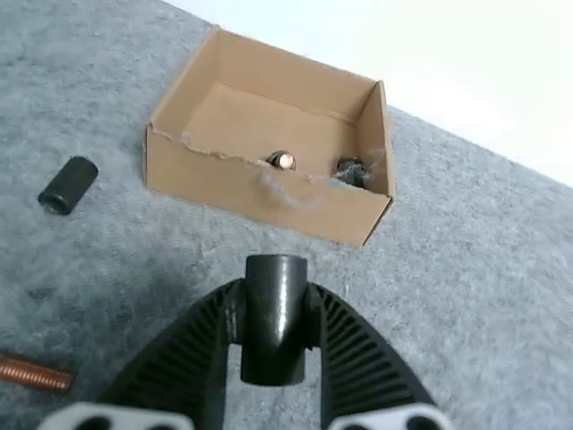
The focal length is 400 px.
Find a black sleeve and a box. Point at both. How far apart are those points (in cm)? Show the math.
Black sleeve: at (274, 309), depth ≈ 11.8 cm
Box: at (206, 180), depth ≈ 24.4 cm
Offset across the image ≈ 6.9 cm
Depth offset = 24.4 − 11.8 = 12.6 cm
Distance = √(offset across the image² + depth offset²) = √(6.9² + 12.6²) = 14.4 cm
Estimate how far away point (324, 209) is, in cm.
25.2
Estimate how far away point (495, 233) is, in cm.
33.3
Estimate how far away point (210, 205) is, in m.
0.261
